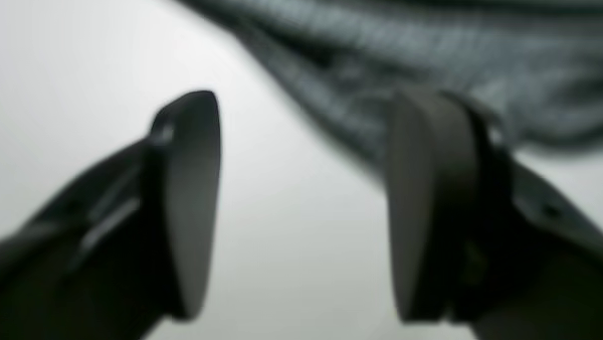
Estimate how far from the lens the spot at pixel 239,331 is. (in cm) Its depth is about 19.6 cm.
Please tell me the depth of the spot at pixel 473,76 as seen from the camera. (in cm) It's roughly 27.3 cm from the lens.
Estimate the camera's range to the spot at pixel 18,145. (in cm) Maybe 20.9 cm.
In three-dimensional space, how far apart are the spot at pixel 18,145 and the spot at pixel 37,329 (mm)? Close to 160 mm.
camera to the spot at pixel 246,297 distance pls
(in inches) Approximately 7.9 in.
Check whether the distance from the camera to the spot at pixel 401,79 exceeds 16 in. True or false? False
